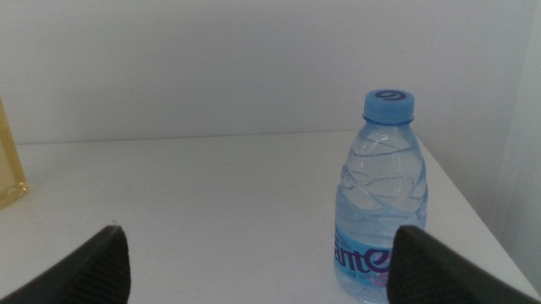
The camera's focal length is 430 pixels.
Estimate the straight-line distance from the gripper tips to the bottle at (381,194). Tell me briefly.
I estimate 19.3 centimetres.
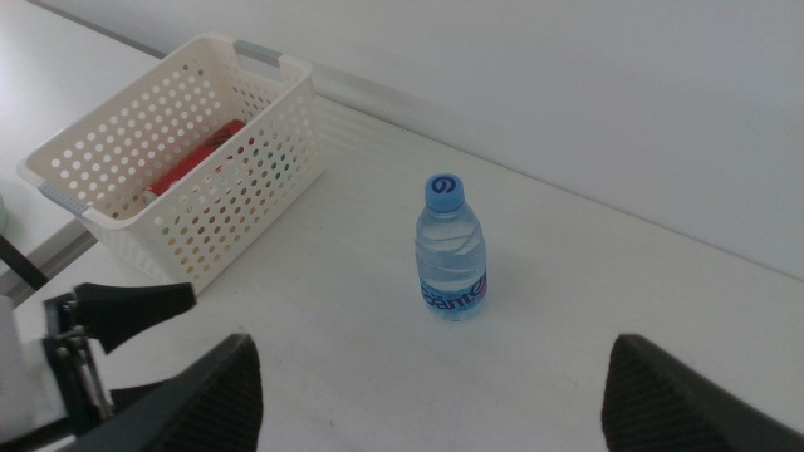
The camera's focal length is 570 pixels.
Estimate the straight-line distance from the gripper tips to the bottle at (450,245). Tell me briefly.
I estimate 35.4 centimetres.
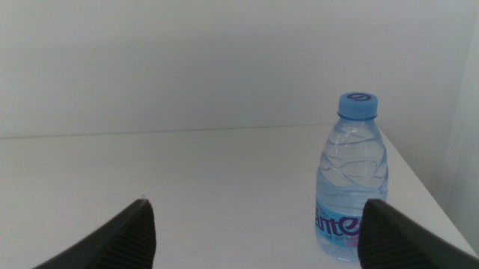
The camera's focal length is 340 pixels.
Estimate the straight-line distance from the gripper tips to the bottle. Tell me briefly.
I estimate 19.5 centimetres.
